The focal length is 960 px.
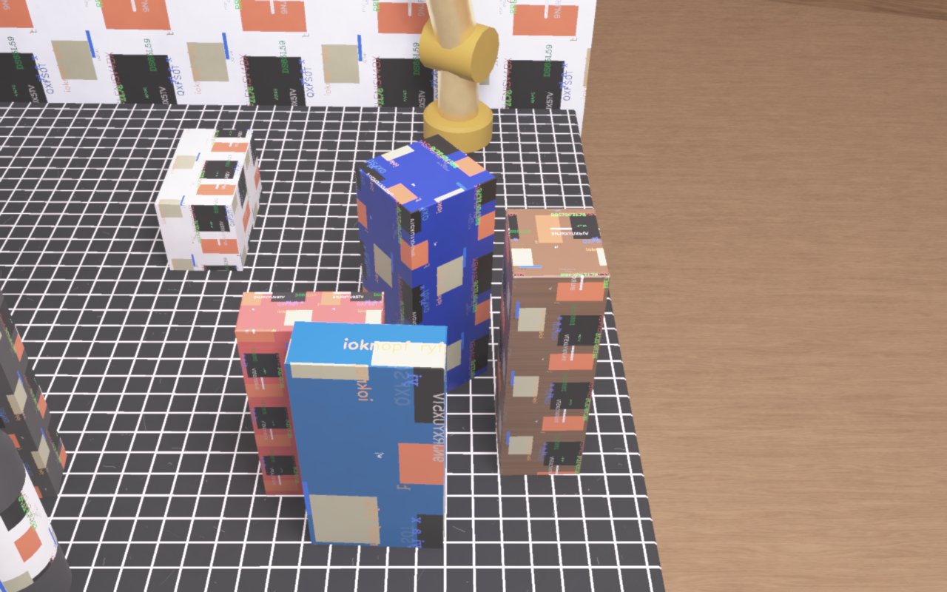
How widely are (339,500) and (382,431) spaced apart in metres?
0.083

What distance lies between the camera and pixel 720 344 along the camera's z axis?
221.3cm

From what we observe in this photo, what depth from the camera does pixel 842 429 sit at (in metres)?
2.028

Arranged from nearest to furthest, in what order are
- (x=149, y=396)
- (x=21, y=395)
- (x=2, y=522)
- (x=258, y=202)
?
(x=2, y=522)
(x=21, y=395)
(x=149, y=396)
(x=258, y=202)

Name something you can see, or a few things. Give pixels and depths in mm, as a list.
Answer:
- box (430,245): 704 mm

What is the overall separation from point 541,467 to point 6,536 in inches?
14.86

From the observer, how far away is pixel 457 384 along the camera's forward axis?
0.825m

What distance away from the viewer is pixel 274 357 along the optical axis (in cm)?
63.9

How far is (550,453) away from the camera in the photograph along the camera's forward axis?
2.433ft

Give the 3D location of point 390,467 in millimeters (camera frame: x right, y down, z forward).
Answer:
(-56, 115, 644)

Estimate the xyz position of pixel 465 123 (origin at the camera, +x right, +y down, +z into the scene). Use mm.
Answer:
(-9, -195, 1085)

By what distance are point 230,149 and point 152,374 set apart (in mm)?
247

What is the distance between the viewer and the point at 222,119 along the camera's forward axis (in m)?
1.145

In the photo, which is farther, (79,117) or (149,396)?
(79,117)

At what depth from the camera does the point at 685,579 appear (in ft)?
5.733

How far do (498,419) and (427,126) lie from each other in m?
0.444

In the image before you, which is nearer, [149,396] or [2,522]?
[2,522]

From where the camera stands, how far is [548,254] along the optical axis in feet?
2.096
